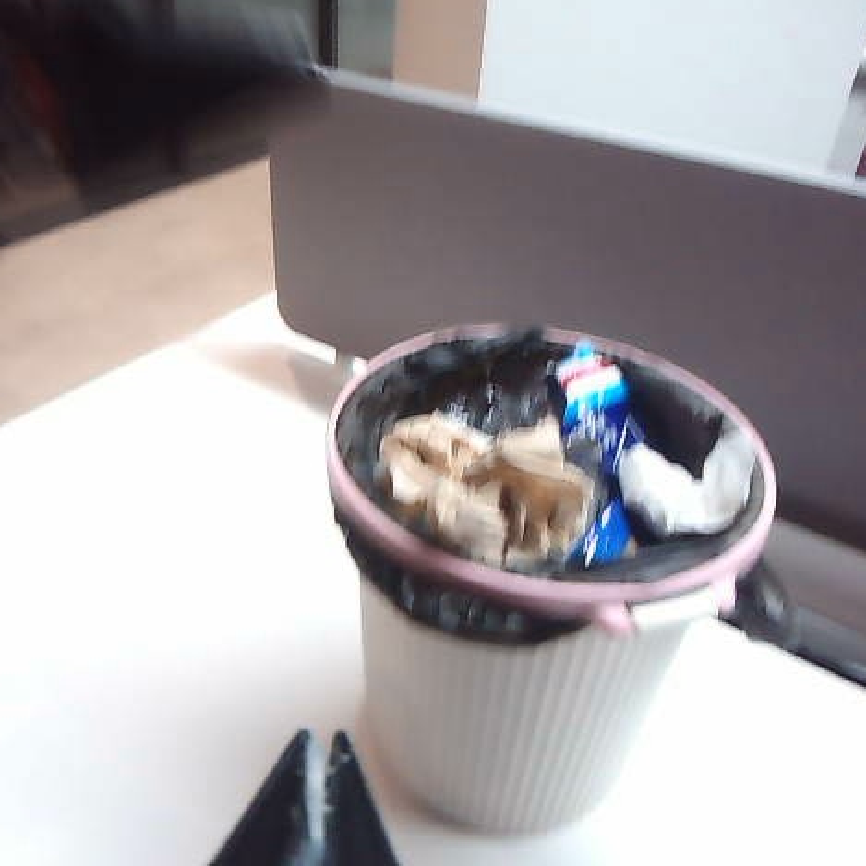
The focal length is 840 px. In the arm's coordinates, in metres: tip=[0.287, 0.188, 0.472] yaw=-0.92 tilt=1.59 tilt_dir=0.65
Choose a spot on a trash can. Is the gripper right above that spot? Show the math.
Trash can: at (508, 682)
Where the gripper would land: below the image
Offset right in the image ≈ 0.066 m
Offset up in the image ≈ 0.242 m
Image right, in the arm's axes = (cos(yaw), sin(yaw)) = (cos(-0.92), sin(-0.92)) = (0.606, -0.796)
Image up, in the arm's axes = (-sin(yaw), cos(yaw)) = (0.796, 0.606)
Move = offset right · image right + offset up · image up = 0.066 · (0.606, -0.796) + 0.242 · (0.796, 0.606) = (0.233, 0.094) m
Target = tip + move = (0.287, 0.188) + (0.233, 0.094) = (0.520, 0.282) m
Distance to move = √(0.233² + 0.094²) = 0.251 m
Lined up (within 0.02 m)? 0.251 ≥ 0.02, so no
